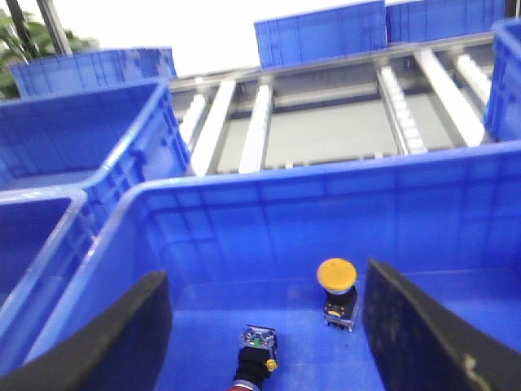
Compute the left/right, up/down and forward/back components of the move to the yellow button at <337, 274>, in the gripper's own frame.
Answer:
right by 3 inches, down by 6 inches, forward by 10 inches
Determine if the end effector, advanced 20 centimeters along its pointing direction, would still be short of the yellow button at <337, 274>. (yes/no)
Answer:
yes
